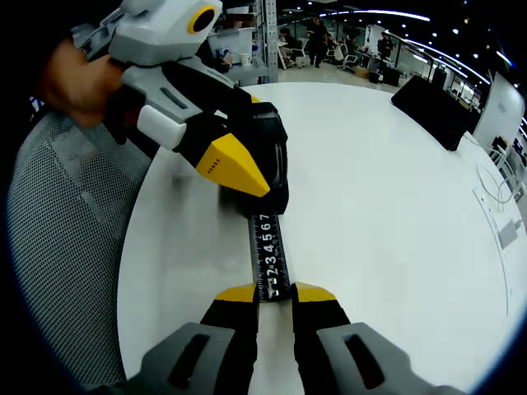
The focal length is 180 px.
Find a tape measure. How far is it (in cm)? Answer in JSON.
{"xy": [272, 275], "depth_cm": 11.5}
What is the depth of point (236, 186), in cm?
11.3
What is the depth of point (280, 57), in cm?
296.5
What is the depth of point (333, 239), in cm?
14.5
